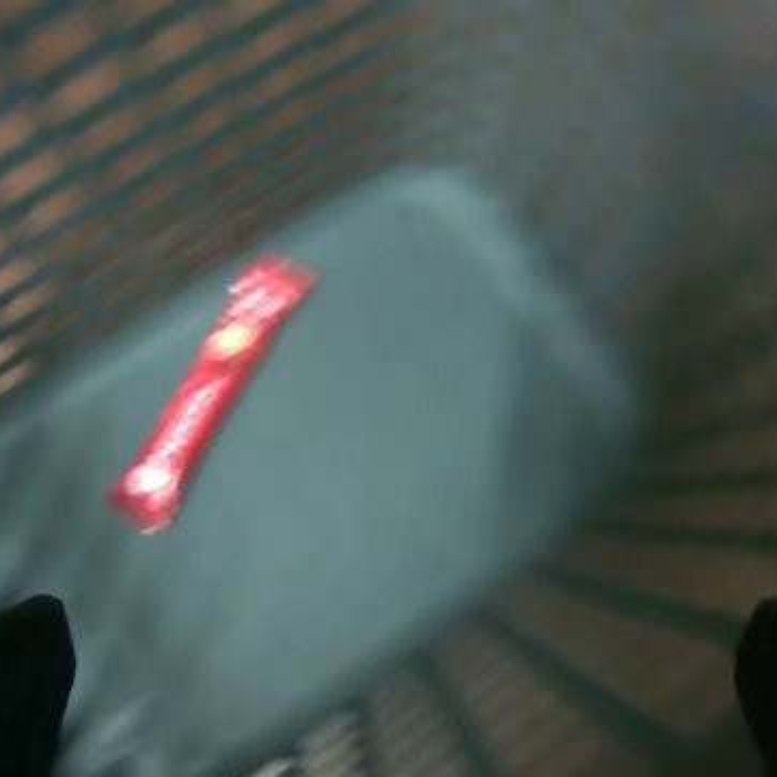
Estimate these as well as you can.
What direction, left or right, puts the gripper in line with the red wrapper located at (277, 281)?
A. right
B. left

B. left

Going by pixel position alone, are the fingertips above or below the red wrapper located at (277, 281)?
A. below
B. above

A. below

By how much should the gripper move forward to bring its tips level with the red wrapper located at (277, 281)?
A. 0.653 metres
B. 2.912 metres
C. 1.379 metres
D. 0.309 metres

D. 0.309 metres

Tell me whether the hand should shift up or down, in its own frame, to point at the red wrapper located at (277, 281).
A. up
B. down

B. down

